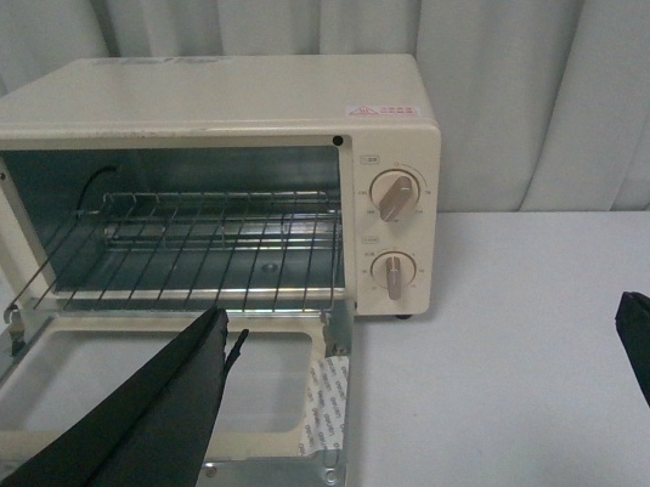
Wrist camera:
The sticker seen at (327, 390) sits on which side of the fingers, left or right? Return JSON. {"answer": "left"}
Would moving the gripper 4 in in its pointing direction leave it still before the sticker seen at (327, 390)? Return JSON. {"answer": true}
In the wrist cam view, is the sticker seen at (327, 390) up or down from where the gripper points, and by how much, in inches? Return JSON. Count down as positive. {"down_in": 8.9}
